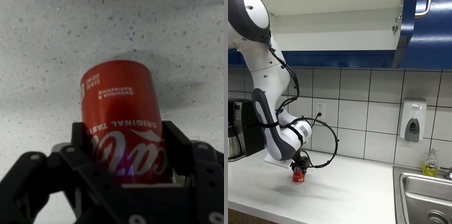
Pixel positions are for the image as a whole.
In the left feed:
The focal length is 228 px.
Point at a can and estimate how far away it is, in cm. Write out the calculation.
Position in the image: (118, 96)
Edges: (87, 131), (160, 117)
Span in pixels = sqrt((160 - 87)**2 + (131 - 117)**2) = 74 px
True span ~ 5.0 cm
Distance = focal length * true span / span in pixels = 228 * 5.0 / 74 = 15.4 cm
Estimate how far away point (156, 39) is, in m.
0.167
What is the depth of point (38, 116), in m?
0.227
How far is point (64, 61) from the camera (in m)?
0.181
